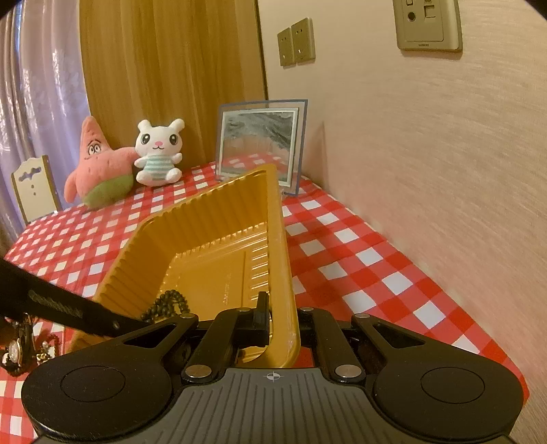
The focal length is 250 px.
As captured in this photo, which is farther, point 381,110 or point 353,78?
point 353,78

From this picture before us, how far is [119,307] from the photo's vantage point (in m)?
0.202

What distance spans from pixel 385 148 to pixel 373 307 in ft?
0.629

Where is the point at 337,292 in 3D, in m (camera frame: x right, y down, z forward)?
(0.069, 0.059, 0.259)

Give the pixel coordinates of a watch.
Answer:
(13, 351)

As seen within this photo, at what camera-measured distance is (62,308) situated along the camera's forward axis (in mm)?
86

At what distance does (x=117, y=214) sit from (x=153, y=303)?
0.366m

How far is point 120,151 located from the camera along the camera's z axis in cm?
53.5

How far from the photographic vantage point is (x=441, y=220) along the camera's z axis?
0.222m

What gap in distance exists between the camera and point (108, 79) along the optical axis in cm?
46.9

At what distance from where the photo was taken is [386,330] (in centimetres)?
7.4

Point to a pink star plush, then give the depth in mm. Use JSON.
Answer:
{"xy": [99, 164], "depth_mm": 486}

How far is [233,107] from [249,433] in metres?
0.529

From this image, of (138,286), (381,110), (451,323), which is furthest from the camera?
(381,110)

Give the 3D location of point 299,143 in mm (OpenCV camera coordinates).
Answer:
(45, -153, 404)

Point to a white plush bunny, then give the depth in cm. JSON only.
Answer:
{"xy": [157, 150], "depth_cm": 54.4}

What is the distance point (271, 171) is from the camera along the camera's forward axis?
0.253 metres

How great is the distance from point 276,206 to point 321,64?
324 mm

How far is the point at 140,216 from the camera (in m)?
0.474

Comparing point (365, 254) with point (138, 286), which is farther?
point (365, 254)
